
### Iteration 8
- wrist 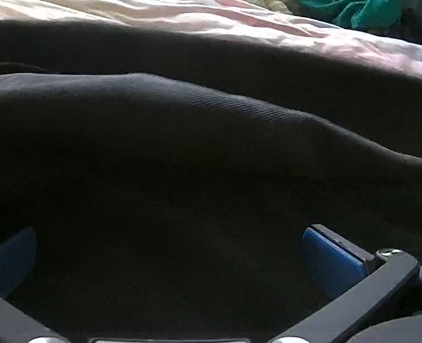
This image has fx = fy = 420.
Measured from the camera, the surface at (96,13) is 458 millimeters away.
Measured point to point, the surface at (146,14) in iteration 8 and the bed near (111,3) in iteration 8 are 46 millimeters apart.

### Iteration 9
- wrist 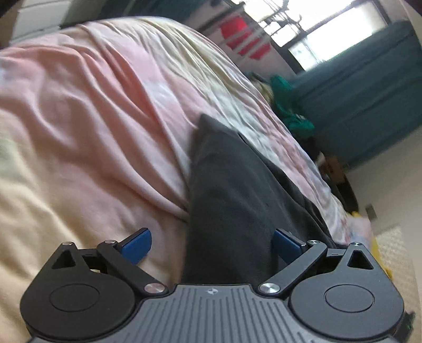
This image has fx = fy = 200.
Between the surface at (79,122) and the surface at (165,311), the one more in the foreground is the surface at (165,311).
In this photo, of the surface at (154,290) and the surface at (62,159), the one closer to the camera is the surface at (154,290).
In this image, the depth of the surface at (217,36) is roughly 1054 millimeters.
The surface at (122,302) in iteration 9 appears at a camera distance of 51 millimeters.
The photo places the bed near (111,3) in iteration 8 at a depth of 472 millimeters.
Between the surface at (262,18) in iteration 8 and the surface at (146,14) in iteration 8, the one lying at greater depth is the surface at (262,18) in iteration 8.
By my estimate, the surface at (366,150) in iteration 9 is 1771 millimeters from the camera.
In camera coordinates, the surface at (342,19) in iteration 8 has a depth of 1399 millimeters.
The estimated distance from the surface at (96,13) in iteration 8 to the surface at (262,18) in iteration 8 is 237 millimeters.
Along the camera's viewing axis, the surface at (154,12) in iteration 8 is 488 millimeters out.
